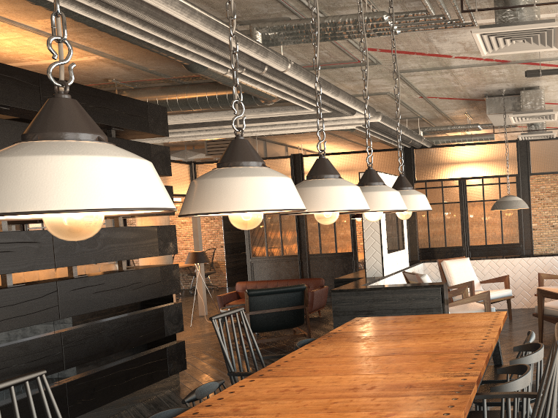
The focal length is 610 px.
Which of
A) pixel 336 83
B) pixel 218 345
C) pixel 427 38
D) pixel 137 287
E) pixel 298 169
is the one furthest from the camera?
pixel 298 169

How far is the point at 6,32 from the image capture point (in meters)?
5.64

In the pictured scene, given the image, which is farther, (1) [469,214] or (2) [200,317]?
(2) [200,317]

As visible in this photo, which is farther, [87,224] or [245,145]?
[245,145]

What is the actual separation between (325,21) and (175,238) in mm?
3079

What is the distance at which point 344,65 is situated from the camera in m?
6.35

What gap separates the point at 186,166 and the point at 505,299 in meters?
6.32

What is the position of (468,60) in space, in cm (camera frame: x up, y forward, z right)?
(154, 605, 186)

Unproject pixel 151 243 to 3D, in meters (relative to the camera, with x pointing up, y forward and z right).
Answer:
(-0.33, 6.37, -1.10)

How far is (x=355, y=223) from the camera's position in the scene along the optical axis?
11813mm

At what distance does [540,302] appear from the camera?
6262mm

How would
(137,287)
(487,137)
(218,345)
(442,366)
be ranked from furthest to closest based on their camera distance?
(487,137) > (218,345) > (137,287) > (442,366)

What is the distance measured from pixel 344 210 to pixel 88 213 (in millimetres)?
1222

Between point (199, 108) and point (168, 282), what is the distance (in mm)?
1791

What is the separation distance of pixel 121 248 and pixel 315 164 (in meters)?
3.75

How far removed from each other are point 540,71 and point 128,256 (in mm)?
3992

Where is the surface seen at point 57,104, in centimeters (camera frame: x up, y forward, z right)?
(19, 135, -39)

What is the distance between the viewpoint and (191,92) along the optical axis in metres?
6.84

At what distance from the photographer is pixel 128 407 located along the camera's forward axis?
5988mm

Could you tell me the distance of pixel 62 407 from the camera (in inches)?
208

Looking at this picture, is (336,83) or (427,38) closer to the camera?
(427,38)

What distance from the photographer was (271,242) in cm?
1254

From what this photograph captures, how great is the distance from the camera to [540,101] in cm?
715
